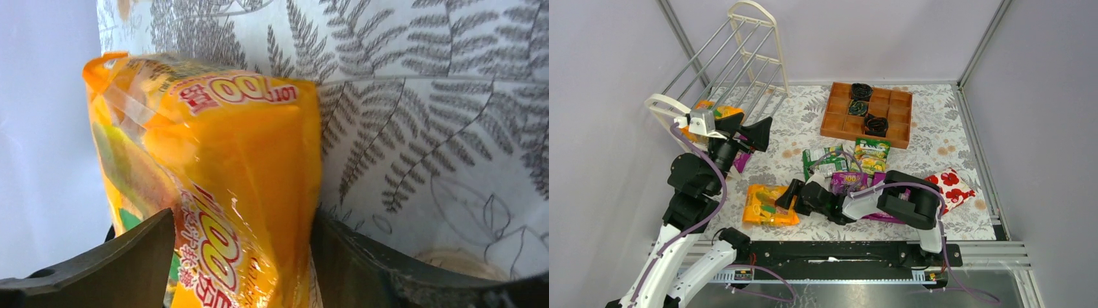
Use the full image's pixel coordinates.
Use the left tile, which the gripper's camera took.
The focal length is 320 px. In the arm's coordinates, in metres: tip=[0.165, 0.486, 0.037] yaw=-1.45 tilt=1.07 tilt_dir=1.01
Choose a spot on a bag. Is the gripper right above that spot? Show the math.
Bag: pixel (237, 218)
Where the gripper would land: (242, 216)
Gap right in the picture ≈ 0.028 m
Gap up in the picture ≈ 0.015 m
Picture right, in the arm's axes = (cos(yaw), sin(yaw)) = (cos(-1.45), sin(-1.45)) = (0.121, -0.993)
Picture up, in the arm's axes = (-sin(yaw), cos(yaw)) = (0.993, 0.121)
Move = gap right × picture right + gap up × picture up = 0.028 × (0.121, -0.993) + 0.015 × (0.993, 0.121) = (0.018, -0.026) m
Target = tip + move = (0.165, 0.486) + (0.018, -0.026) = (0.183, 0.460) m
Length of the move = √(0.018² + (-0.026)²) = 0.032 m
Lined up (within 0.02 m)? 0.032 ≥ 0.02, so no
